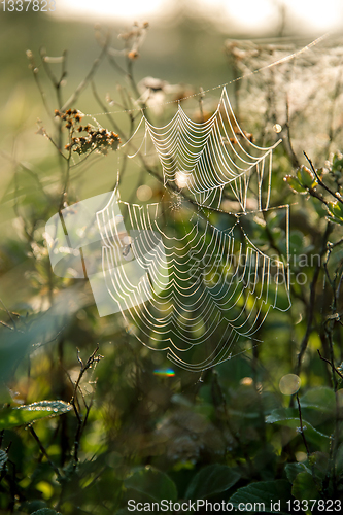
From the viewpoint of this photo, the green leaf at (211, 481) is 49.0 cm away.
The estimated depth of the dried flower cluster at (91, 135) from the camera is 47.5 cm.
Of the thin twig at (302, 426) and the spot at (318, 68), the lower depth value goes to the thin twig at (302, 426).
